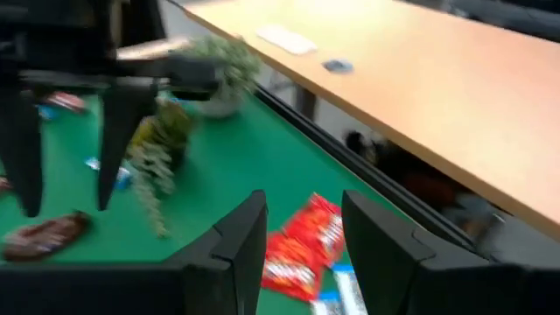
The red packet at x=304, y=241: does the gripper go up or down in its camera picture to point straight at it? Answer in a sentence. I'd say down.
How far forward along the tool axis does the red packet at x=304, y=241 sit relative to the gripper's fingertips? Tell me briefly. 19.5 centimeters.
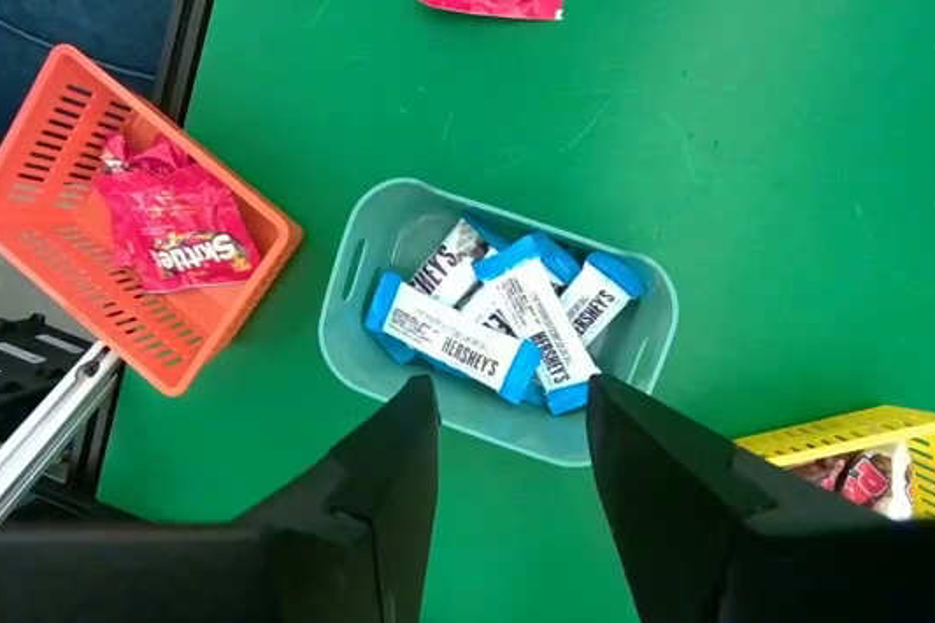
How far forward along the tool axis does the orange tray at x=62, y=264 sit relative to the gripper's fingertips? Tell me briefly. 20.9 centimeters.
